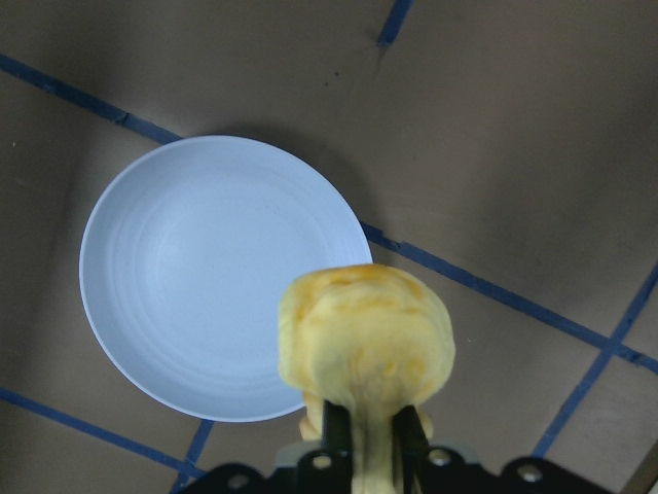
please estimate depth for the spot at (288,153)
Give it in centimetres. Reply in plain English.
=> From the lens, the spot at (288,153) is about 30.3 centimetres away.
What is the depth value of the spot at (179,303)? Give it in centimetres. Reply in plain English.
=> The camera sees the spot at (179,303) at a depth of 35.1 centimetres.
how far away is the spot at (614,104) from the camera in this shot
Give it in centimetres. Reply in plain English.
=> In this image, the depth of the spot at (614,104) is roughly 31.2 centimetres.
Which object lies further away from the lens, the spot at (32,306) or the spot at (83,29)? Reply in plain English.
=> In this photo, of the spot at (32,306) and the spot at (83,29), the more distant one is the spot at (32,306).
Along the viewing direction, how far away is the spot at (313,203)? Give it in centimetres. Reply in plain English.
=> Along the camera's viewing axis, the spot at (313,203) is 32.1 centimetres out.
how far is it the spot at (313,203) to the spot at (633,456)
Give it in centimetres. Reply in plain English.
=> The real-world distance between the spot at (313,203) and the spot at (633,456) is approximately 32.1 centimetres.
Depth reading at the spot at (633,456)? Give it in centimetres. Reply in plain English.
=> Looking through the camera, the spot at (633,456) is about 37.4 centimetres away.
